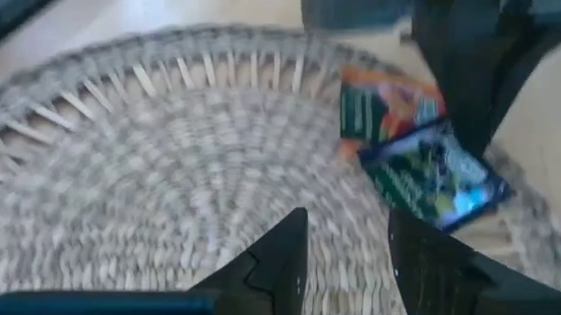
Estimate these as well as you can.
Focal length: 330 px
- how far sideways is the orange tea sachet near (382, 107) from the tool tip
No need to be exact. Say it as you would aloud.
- Thirty-six millimetres to the right.
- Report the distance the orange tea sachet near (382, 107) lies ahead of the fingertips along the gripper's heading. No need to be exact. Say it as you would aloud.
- One hundred eighteen millimetres.
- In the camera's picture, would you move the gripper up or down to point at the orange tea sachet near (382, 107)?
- Up.
